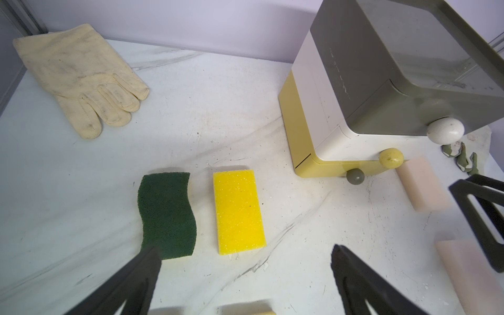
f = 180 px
Is the yellow sponge seen at (238, 211) thinner than 1 inch in width? Reply YES or NO. NO
Does the green-topped sponge seen at (167, 215) have to move left or right to be centred horizontally in the picture? right
